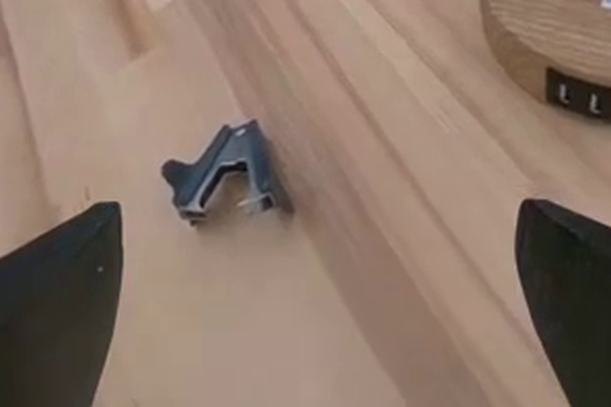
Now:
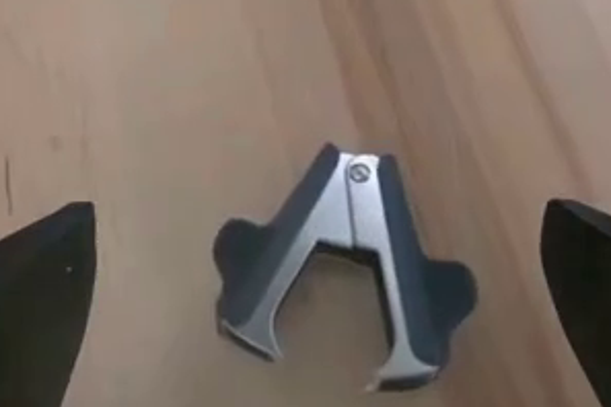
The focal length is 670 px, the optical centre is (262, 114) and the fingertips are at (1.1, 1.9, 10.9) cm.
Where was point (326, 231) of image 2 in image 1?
[224, 159]
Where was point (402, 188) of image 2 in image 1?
[260, 131]
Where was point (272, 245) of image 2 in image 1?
[198, 171]
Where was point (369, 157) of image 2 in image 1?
[243, 123]
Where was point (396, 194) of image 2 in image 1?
[256, 133]
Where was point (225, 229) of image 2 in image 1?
[165, 165]
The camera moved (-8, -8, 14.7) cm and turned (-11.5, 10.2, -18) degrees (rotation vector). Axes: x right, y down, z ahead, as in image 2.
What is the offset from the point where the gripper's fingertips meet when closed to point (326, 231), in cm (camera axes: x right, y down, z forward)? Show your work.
Match in image 1: (224, 159)
Lens distortion: small
With the camera's turn undone = (224, 159) rotated by (11.5, -10.2, 18) degrees = (111, -9)
Disparity in y = -9 - 231 = -240 px
Pixels from centre = -9 - 114 = -123 px
Depth = (focal length × move down - pixels from centre × move ahead) / disparity = (670 × (-8) - (-123) × 14.7) / (-240) = (-5360 - (-1808.1)) / (-240) = -3551.9 / (-240) = 14.8 cm
Right of the camera = (x - centre x) × depth / focal length = (326 - 262) × 14.8 / 670 = 1.4 cm
Down from the camera = (y - centre y) × depth / focal length = (231 - 114) × 14.8 / 670 = 2.6 cm
Offset = (right, down, depth) - fingertips = (1.4, 2.6, 14.8) - (1.1, 1.9, 10.9) = (0.3, 0.7, 3.9) cm
Is that point where the fingertips would close? no
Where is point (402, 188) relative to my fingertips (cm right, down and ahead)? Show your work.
Match in image 1: (260, 131)
Lens distortion: small
With the camera's turn undone = (260, 131) rotated by (11.5, -10.2, 18) degrees = (156, -24)
Disparity in x = 156 - 402 = -246 px
Pixels from centre = 156 - 262 = -106 px
Depth = (focal length × move right - pixels from centre × move ahead) / disparity = (670 × (-8) - (-106) × 14.7) / (-246) = (-5360 - (-1558.2)) / (-246) = -3801.8 / (-246) = 15.5 cm
Right of the camera = (x - centre x) × depth / focal length = (402 - 262) × 15.5 / 670 = 3.2 cm
Down from the camera = (y - centre y) × depth / focal length = (188 - 114) × 15.5 / 670 = 1.7 cm
Offset = (right, down, depth) - fingertips = (3.2, 1.7, 15.5) - (1.1, 1.9, 10.9) = (2.1, -0.2, 4.6) cm
Is that point where the fingertips would close? no
